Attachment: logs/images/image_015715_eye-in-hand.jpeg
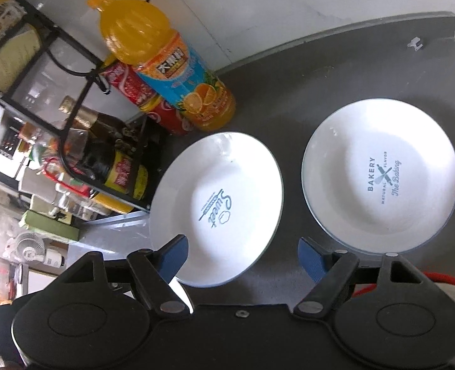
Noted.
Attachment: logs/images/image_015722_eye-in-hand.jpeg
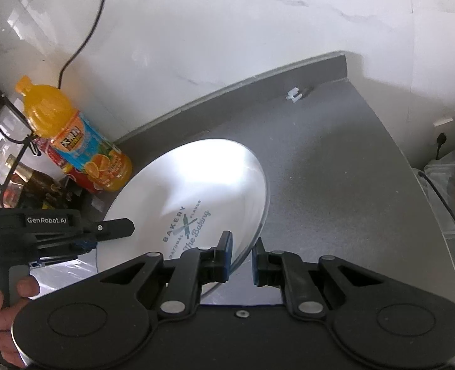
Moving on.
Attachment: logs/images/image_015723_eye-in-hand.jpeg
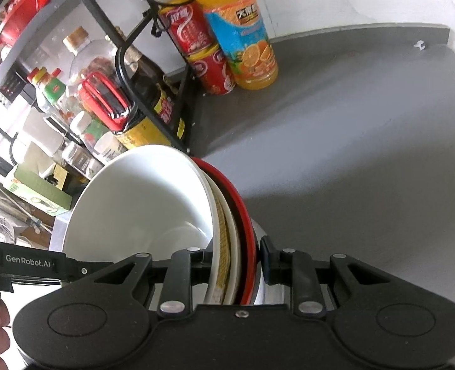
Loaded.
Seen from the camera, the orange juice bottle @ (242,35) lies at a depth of 30 centimeters.
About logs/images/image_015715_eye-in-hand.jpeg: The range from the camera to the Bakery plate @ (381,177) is 22 centimeters.
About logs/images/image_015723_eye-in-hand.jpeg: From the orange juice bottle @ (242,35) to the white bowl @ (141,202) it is 28 centimeters.
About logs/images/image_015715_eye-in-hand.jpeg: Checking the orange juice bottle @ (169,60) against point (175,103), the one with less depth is the orange juice bottle @ (169,60).
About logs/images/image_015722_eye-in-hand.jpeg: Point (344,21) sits 27 centimeters from the camera.
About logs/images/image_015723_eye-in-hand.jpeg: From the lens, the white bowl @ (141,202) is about 18 centimeters away.
